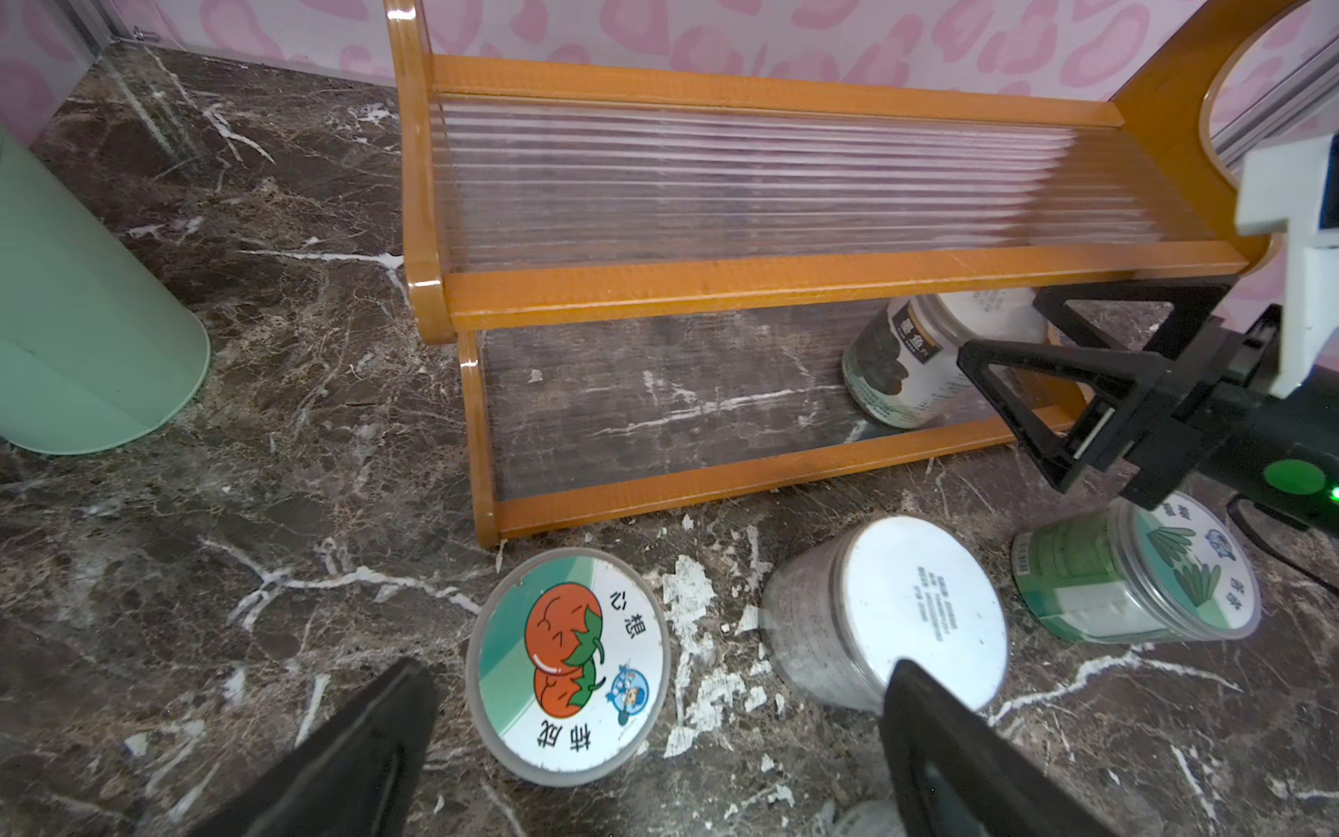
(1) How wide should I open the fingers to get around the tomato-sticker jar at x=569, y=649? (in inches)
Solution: roughly 3.2 inches
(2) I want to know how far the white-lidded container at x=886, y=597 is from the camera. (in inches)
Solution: roughly 8.5 inches
